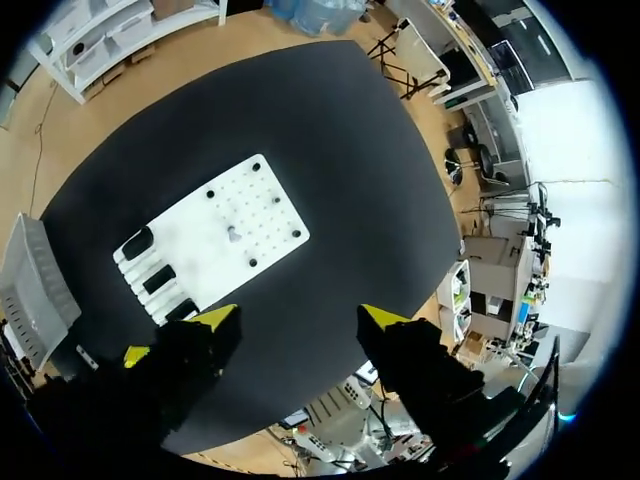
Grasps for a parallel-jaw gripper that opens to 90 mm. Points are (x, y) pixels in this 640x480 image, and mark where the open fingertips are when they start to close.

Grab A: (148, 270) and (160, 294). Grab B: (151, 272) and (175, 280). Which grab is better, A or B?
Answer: A

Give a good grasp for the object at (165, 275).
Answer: [[155, 264], [170, 288]]

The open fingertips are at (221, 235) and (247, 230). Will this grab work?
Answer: Yes

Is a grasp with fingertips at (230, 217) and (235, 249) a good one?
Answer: Yes

